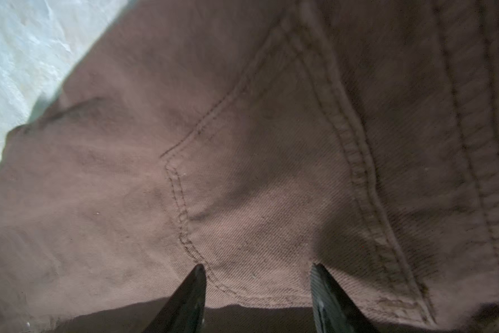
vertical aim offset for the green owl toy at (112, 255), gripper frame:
Can't see any green owl toy.
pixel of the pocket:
(258, 190)
